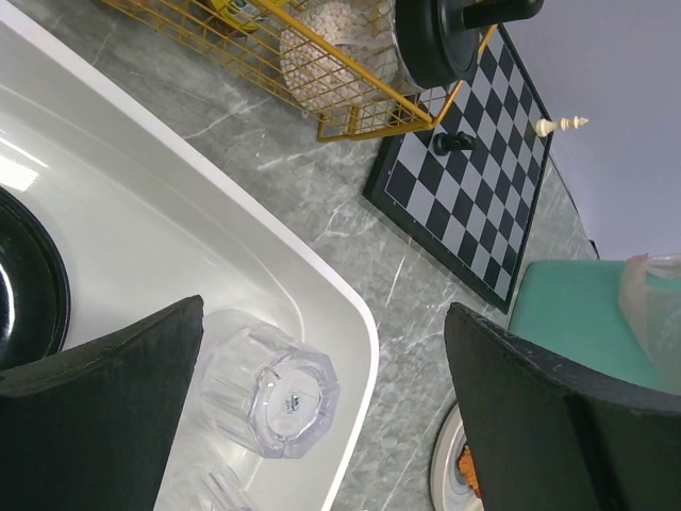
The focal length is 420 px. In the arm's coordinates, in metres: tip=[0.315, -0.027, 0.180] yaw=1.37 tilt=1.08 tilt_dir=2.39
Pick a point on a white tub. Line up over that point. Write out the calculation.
White tub: pixel (152, 228)
Where the gripper would land: (153, 279)
Gap right in the picture ≈ -0.001 m
Gap up in the picture ≈ 0.032 m
Picture right, in the arm's axes = (cos(yaw), sin(yaw)) = (cos(1.37), sin(1.37)) = (0.199, 0.980)
Picture up, in the arm's axes = (-sin(yaw), cos(yaw)) = (-0.980, 0.199)
Move = gap right * picture right + gap up * picture up = -0.001 * (0.199, 0.980) + 0.032 * (-0.980, 0.199) = (-0.032, 0.005) m
Goal = tip + move = (0.315, -0.027) + (-0.032, 0.005) = (0.283, -0.022) m
Distance to move = sqrt((-0.032)^2 + 0.005^2) = 0.032 m
Lined up before the move (within 0.02 m)? 0.032 >= 0.02, so no
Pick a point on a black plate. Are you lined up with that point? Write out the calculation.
Black plate: pixel (34, 281)
Where the gripper would land: (153, 279)
Gap right in the picture ≈ -0.065 m
Gap up in the picture ≈ 0.003 m
Picture right, in the arm's axes = (cos(yaw), sin(yaw)) = (cos(1.37), sin(1.37)) = (0.199, 0.980)
Picture up, in the arm's axes = (-sin(yaw), cos(yaw)) = (-0.980, 0.199)
Move = gap right * picture right + gap up * picture up = -0.065 * (0.199, 0.980) + 0.003 * (-0.980, 0.199) = (-0.016, -0.063) m
Goal = tip + move = (0.315, -0.027) + (-0.016, -0.063) = (0.299, -0.090) m
Distance to move = sqrt((-0.016)^2 + (-0.063)^2) = 0.065 m
Lined up (within 0.02 m)? 0.065 >= 0.02, so no
